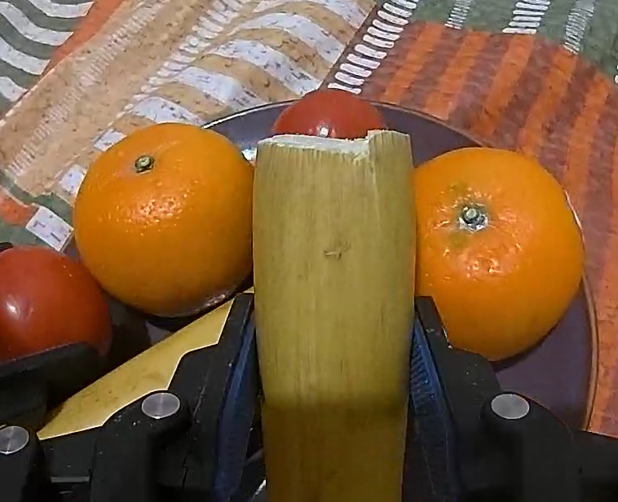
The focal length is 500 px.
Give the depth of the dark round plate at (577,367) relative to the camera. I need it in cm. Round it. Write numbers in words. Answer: thirteen centimetres
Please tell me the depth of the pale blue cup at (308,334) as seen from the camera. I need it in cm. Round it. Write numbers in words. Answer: not visible
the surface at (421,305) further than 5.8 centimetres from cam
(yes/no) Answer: yes
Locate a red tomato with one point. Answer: (39,302)
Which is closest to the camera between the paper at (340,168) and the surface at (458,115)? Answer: no paper visible
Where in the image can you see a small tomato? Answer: (328,119)
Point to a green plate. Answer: not in frame
